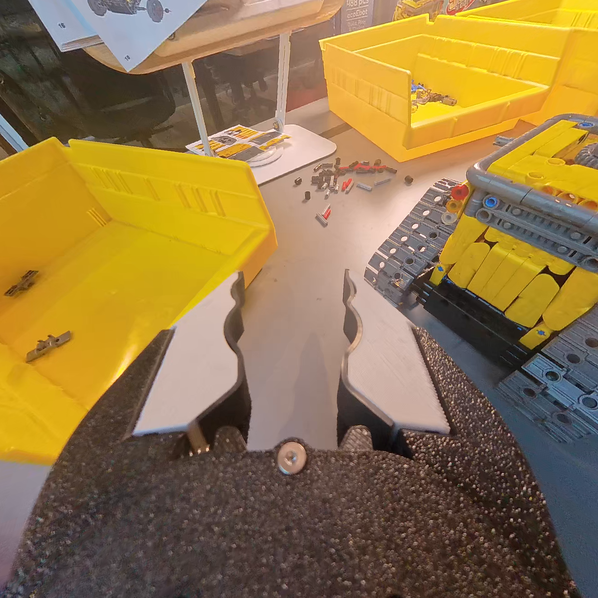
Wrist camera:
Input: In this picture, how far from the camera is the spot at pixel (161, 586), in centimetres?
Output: Approximately 3.7 cm
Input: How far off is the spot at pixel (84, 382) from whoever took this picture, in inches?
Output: Approximately 8.3 in
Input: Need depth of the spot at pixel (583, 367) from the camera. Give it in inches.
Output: Approximately 4.9 in
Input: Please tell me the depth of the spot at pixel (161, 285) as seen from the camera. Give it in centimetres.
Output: Approximately 26.8 cm
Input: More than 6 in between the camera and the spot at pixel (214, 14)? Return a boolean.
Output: True
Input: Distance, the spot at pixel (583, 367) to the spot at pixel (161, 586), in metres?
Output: Approximately 0.185 m
